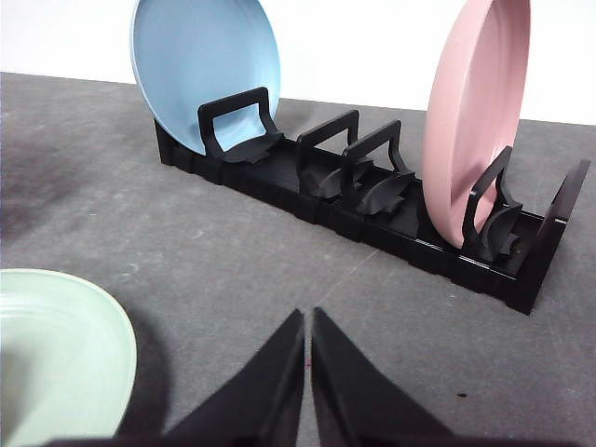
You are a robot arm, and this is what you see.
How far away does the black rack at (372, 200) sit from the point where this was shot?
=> Roughly 38.3 centimeters.
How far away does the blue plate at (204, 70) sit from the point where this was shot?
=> Roughly 46.9 centimeters.
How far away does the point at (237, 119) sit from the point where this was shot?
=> Roughly 50.1 centimeters.
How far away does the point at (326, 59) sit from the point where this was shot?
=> Roughly 68.0 centimeters.
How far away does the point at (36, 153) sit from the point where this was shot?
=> Roughly 49.9 centimeters.
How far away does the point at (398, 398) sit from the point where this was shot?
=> Roughly 7.8 centimeters.
